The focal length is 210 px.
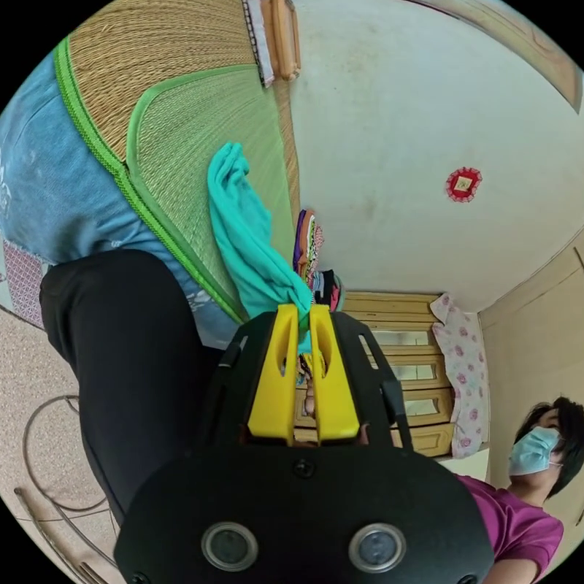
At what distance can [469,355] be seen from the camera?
2625 millimetres

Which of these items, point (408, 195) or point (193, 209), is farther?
point (408, 195)

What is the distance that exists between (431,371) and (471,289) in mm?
1727

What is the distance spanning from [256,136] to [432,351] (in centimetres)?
367.9

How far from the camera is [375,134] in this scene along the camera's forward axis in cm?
140.8

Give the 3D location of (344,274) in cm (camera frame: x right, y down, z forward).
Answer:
(85.5, -30.1, 327.2)

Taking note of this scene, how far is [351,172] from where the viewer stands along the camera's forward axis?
1797 mm

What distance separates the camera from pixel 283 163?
1.323 m

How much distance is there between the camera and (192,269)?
0.437m

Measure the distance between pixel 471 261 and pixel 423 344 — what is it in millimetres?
1582

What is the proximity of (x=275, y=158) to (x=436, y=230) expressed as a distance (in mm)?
2165

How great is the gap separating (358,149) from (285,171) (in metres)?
0.788

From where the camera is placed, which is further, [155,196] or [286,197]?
[286,197]

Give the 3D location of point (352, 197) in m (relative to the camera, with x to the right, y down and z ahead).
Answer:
(0.631, -1.026, 2.044)

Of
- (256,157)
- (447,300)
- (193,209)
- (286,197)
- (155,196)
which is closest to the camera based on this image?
(155,196)

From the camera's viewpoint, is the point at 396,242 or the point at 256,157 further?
the point at 396,242

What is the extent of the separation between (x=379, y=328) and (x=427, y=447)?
7.054ft

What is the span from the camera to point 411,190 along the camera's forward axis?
5.920 ft

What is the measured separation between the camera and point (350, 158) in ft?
5.461

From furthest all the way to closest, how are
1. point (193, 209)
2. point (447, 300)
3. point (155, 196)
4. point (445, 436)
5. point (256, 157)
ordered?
1. point (447, 300)
2. point (445, 436)
3. point (256, 157)
4. point (193, 209)
5. point (155, 196)

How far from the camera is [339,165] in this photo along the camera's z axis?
1.750 m

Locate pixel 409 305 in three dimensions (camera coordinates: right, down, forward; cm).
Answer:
(208.7, 20.5, 330.8)

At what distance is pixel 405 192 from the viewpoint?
184.3cm
